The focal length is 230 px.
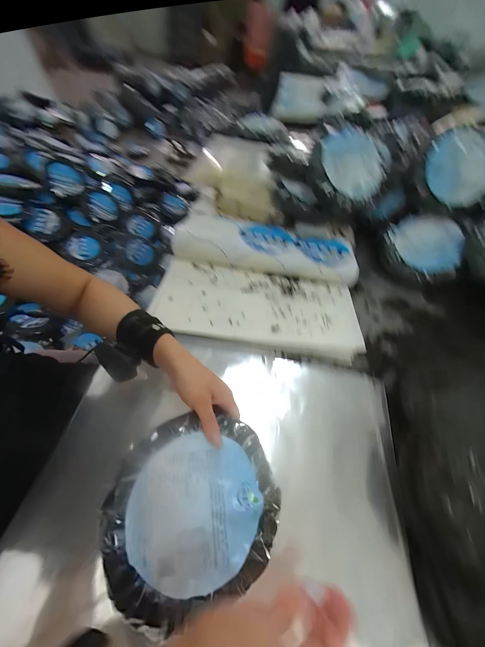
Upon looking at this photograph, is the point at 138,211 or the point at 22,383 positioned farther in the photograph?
the point at 138,211

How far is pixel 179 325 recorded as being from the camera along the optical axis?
0.475 m

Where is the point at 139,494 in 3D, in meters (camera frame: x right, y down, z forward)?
(-0.113, 0.188, 0.253)

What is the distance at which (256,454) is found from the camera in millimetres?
313

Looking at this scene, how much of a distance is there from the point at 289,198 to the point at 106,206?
1108mm

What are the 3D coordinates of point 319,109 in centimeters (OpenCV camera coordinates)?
(34.2, -95.6, 102.1)

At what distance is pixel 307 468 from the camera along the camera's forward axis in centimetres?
35.2

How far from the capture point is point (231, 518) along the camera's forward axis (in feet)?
0.852

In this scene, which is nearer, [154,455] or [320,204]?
[154,455]

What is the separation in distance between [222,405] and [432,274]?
585mm

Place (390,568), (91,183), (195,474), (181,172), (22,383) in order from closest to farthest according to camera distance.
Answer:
(195,474) < (390,568) < (22,383) < (91,183) < (181,172)

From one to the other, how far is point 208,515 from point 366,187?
779mm

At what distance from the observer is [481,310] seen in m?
0.497

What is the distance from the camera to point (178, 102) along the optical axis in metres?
1.971

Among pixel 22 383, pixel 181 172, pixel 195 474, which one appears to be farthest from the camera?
pixel 181 172

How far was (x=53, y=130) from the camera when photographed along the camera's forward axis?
1.562 metres

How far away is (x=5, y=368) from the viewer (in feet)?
1.641

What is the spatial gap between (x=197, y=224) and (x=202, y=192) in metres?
0.168

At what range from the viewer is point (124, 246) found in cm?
114.4

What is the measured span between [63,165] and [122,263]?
505 mm

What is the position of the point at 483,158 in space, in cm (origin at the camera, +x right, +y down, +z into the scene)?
(52.8, -36.0, 49.9)

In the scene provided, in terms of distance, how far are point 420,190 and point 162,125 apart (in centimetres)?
233.4

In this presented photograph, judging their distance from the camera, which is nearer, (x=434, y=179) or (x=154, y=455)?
(x=154, y=455)
